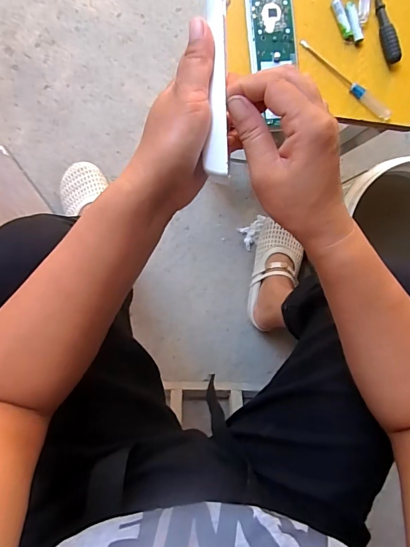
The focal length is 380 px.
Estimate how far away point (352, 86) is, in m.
0.413
